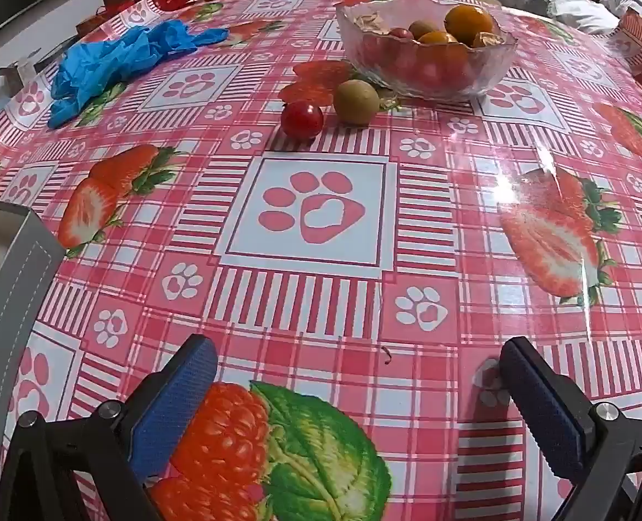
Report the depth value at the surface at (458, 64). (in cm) 16.0 centimetres
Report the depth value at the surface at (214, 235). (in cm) 14.8 centimetres
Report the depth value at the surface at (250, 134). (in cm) 18.7 centimetres
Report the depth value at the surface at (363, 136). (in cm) 17.7 centimetres
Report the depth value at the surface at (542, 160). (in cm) 15.9 centimetres
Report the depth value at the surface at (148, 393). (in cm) 7.9 centimetres
